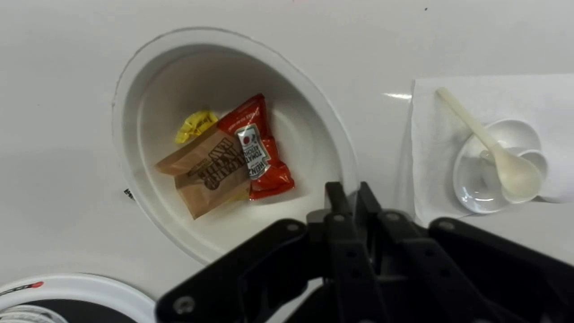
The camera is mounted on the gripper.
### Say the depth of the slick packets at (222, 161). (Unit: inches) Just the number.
9.3

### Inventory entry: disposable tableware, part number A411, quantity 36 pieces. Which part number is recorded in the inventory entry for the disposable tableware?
A411

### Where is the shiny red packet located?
Inside the large white bowl

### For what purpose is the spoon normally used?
It is normally used for eating or stirring food.

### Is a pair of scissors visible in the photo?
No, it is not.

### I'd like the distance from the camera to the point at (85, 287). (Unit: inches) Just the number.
13.4

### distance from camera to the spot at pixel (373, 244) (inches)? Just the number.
5.3

